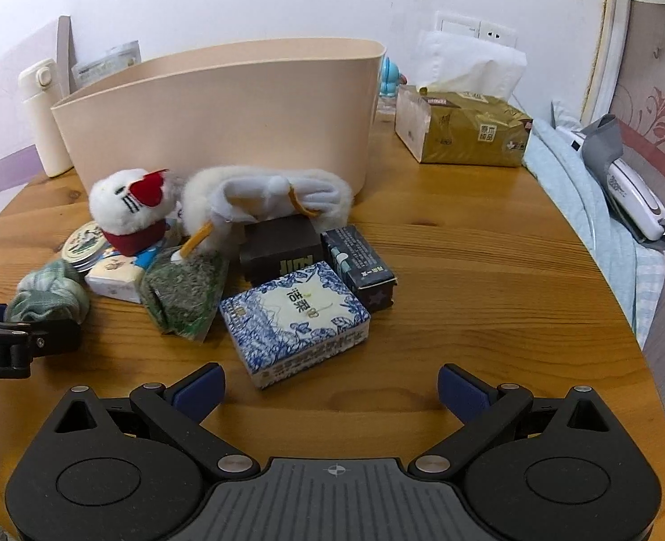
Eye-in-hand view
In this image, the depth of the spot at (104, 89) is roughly 26.7 centimetres.
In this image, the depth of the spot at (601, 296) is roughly 19.6 centimetres.
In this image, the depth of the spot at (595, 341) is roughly 16.8 centimetres.
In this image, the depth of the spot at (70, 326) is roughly 15.3 centimetres.
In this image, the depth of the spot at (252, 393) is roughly 15.1 centimetres.
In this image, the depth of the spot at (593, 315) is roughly 18.4 centimetres.
